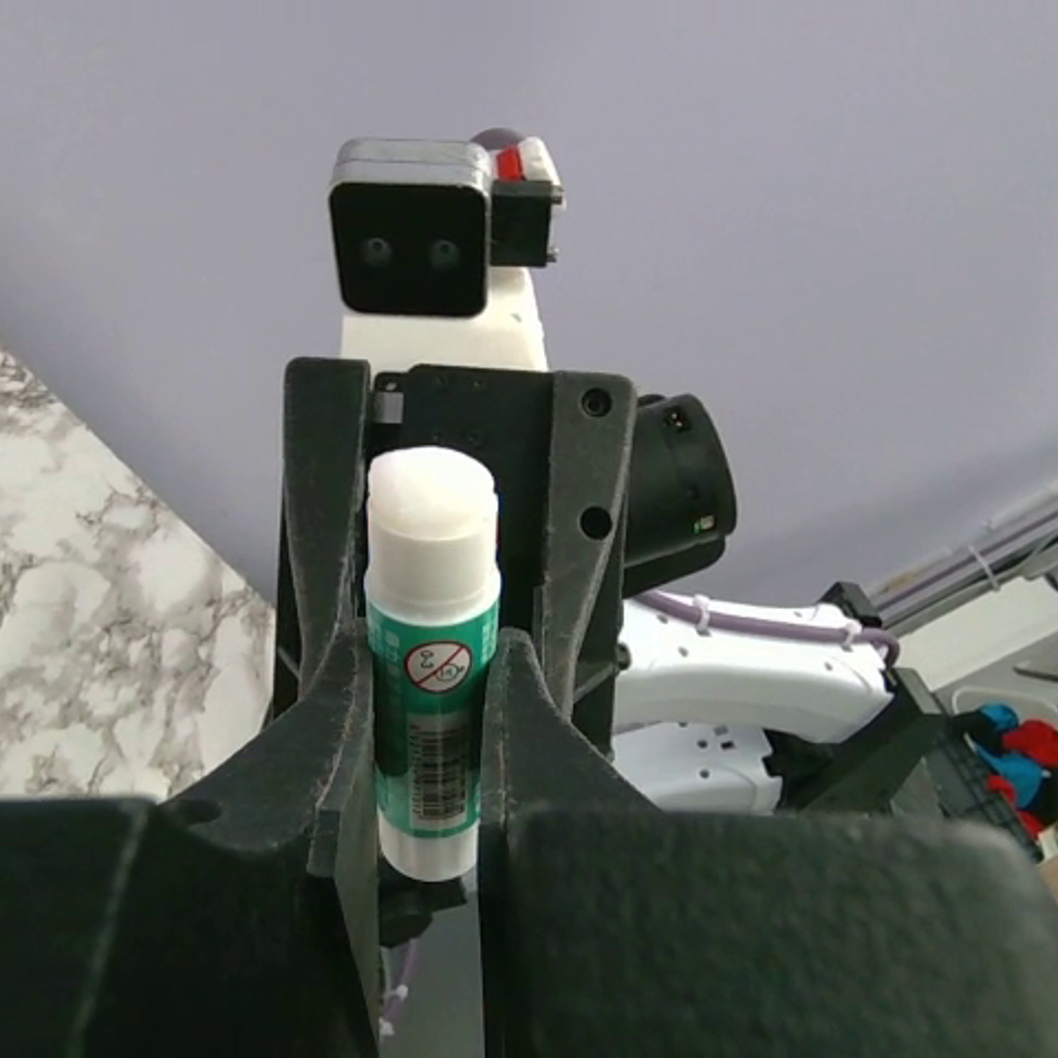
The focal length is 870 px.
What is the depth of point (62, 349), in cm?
67.6
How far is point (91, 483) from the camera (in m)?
0.642
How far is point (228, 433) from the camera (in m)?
0.711
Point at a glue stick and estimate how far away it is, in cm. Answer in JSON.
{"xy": [433, 501], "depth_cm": 11.2}
